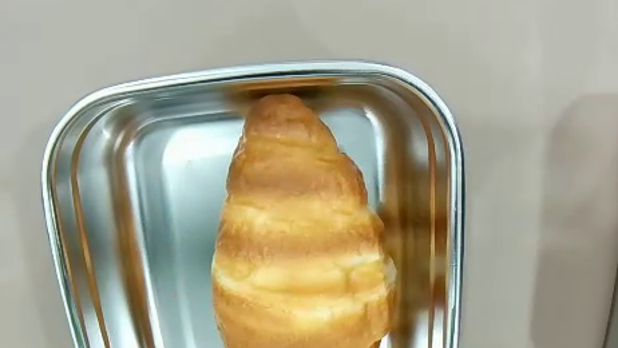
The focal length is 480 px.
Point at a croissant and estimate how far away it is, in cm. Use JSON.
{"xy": [301, 271], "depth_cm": 15.1}
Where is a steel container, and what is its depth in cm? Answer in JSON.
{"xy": [91, 315], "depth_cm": 15.6}
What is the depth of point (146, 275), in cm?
19.6
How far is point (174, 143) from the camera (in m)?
0.183
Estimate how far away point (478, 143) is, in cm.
19.0
